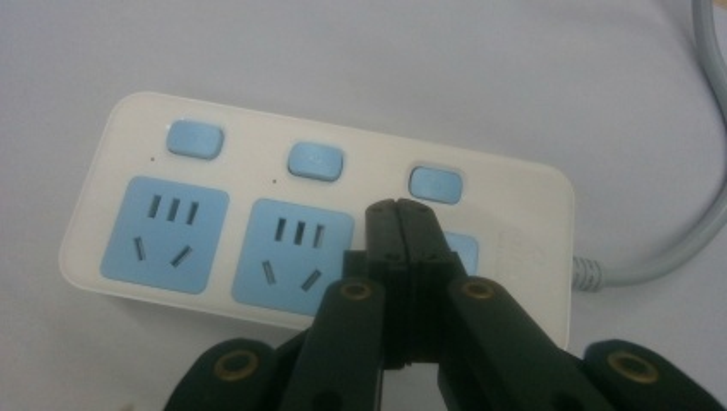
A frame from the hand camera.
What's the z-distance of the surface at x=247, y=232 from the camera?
The surface at x=247, y=232 sits about 12.1 centimeters away.
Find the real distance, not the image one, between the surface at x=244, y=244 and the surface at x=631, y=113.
They're about 18.4 centimeters apart.
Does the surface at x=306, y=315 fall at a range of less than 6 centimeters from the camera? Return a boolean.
False
